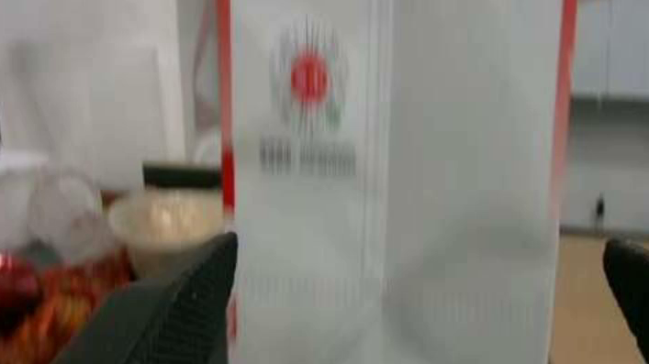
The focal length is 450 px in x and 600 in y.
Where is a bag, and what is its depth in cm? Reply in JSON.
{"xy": [397, 216], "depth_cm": 25.1}
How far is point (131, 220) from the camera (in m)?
0.536
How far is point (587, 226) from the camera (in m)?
2.809
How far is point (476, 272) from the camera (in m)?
0.245
